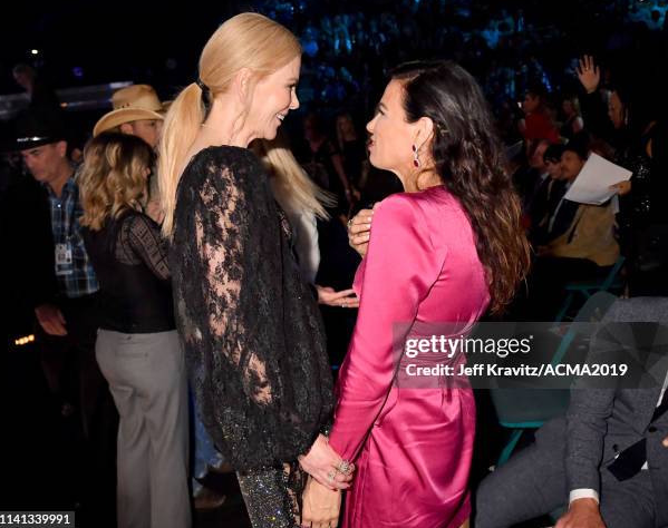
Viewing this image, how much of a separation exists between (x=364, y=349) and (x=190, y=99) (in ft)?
2.91

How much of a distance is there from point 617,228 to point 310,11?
6.31m

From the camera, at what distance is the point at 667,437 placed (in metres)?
2.09

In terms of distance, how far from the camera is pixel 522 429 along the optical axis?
126 inches

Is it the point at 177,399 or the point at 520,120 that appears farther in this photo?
the point at 520,120

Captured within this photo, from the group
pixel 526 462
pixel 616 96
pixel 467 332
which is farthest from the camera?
pixel 616 96

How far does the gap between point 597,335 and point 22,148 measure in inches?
122

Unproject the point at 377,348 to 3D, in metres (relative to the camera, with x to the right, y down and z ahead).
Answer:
(0.10, 0.19, 1.51)

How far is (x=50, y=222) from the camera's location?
383 centimetres

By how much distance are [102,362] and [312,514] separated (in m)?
1.58

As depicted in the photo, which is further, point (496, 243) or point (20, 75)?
point (20, 75)

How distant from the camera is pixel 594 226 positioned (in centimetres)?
536

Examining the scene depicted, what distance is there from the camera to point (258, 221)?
1.46 m

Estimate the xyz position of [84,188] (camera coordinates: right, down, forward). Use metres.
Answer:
(-1.03, -0.31, 2.80)

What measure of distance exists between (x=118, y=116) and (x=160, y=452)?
182 cm

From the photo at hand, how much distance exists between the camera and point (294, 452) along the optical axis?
150cm

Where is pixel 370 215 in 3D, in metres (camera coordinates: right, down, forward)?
(0.10, -0.13, 1.89)

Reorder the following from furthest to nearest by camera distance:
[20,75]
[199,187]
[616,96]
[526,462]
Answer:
1. [20,75]
2. [616,96]
3. [526,462]
4. [199,187]

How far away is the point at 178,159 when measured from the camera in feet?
6.28

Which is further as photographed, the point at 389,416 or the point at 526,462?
the point at 526,462

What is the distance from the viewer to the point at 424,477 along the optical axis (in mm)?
1661

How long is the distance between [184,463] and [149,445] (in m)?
0.18

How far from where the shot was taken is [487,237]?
1.61 m
